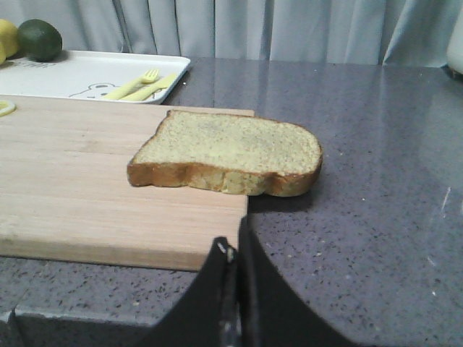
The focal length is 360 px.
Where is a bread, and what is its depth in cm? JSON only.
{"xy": [227, 153], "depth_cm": 27.7}
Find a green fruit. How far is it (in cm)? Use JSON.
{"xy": [39, 39], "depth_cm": 60.5}
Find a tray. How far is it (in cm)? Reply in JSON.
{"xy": [82, 75], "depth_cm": 57.2}
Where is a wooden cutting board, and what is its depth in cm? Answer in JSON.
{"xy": [71, 206], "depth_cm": 23.7}
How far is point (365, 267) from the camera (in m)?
0.22
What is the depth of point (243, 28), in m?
0.72
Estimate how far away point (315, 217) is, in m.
0.26
